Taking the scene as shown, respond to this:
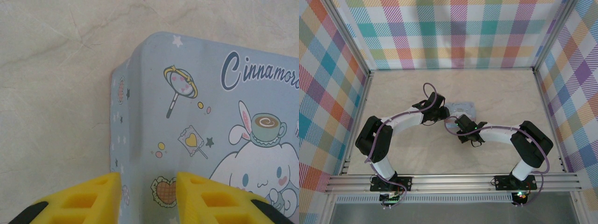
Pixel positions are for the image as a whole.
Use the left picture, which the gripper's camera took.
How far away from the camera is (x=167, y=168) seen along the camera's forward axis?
3.51 inches

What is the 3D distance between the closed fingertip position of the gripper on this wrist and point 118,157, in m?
0.038

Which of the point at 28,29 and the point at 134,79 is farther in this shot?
the point at 28,29

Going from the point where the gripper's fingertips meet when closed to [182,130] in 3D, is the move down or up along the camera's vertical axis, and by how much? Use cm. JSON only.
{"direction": "up", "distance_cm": 2.6}

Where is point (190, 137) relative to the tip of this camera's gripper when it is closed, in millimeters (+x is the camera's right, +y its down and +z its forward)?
(22, -22, 2)

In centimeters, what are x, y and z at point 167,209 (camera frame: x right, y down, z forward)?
(1.0, 4.8, 8.9)

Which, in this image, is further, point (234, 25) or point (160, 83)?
point (234, 25)

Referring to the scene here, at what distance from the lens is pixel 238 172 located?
10.9cm

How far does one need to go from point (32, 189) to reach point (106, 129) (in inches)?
2.69

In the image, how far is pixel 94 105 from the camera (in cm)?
14.8

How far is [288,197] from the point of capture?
0.426ft

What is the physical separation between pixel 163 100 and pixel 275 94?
3.26 inches

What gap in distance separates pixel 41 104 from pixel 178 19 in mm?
146

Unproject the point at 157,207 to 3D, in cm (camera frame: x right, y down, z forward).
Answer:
(0.5, 4.5, 8.7)

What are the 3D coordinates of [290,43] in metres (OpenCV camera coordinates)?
(0.205, -0.099, 0.258)

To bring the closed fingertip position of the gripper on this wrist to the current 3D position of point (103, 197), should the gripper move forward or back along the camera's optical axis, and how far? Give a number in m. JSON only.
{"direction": "back", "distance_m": 0.027}

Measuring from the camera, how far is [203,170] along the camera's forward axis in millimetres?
99

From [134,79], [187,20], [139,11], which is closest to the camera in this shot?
[134,79]

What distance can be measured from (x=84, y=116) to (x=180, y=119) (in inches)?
3.34

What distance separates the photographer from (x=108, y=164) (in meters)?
0.154

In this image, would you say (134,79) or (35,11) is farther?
(35,11)

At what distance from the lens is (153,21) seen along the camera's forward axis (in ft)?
0.554

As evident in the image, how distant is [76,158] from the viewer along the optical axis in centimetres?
14.3

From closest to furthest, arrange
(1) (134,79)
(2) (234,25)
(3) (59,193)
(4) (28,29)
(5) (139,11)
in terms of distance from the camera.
(3) (59,193) < (1) (134,79) < (4) (28,29) < (5) (139,11) < (2) (234,25)

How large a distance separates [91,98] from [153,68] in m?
0.077

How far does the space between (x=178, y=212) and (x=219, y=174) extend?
3.2 centimetres

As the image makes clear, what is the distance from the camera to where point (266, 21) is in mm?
235
